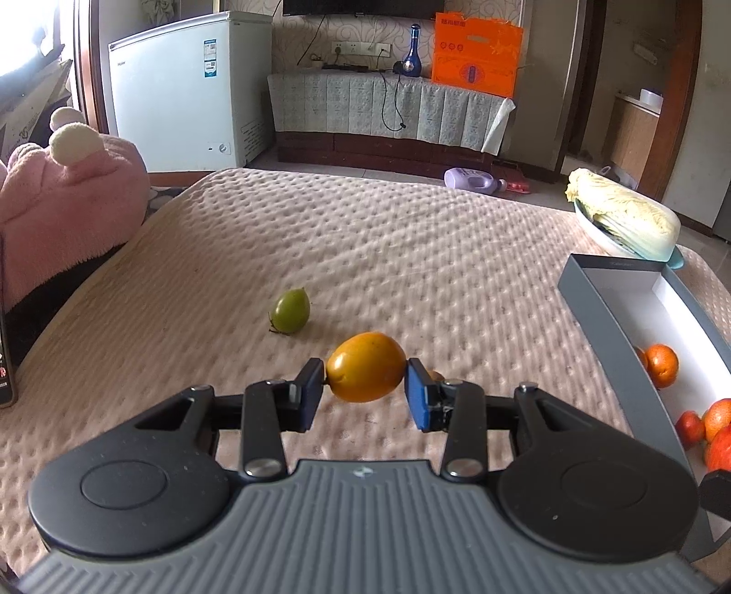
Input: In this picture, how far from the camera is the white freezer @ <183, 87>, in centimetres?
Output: 130.6cm
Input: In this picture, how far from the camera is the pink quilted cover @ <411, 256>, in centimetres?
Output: 33.9cm
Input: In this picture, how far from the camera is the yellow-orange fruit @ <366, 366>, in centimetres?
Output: 13.9cm
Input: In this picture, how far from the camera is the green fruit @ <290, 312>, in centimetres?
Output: 24.3cm
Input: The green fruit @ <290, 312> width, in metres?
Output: 0.029m
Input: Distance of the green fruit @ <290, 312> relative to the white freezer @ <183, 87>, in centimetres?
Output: 169.0cm
